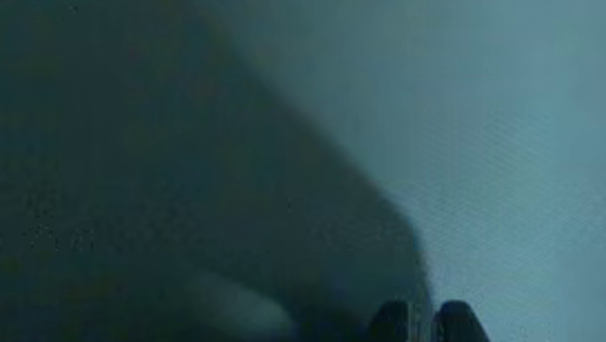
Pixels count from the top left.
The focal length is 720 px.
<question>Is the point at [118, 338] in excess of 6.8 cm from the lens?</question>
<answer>Yep</answer>
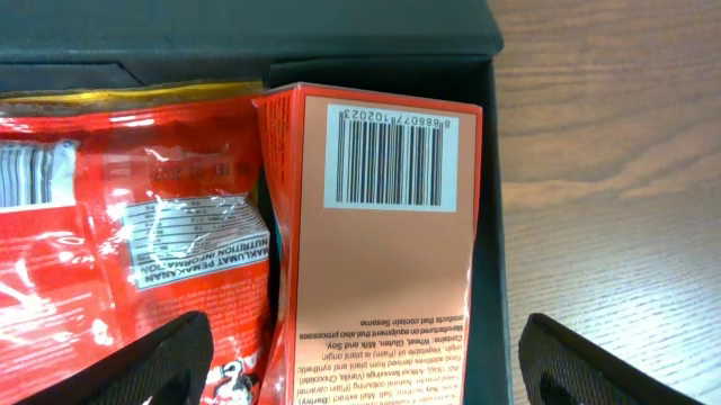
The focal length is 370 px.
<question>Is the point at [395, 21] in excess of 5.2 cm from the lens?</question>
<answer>Yep</answer>
